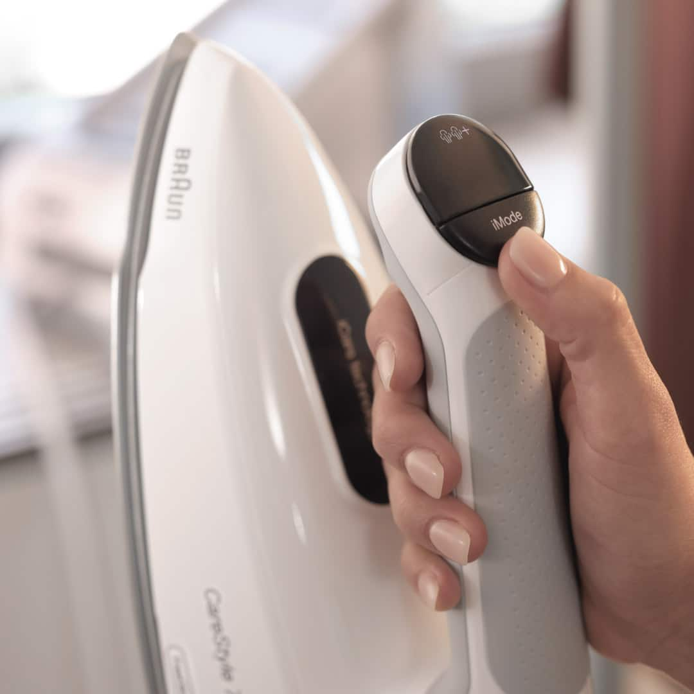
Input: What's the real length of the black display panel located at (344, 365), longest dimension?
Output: 6.9 centimetres
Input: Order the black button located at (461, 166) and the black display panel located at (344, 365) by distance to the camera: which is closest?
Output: The black button
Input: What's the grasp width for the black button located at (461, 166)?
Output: 2.9 centimetres
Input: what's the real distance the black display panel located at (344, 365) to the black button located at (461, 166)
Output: 8.1 centimetres
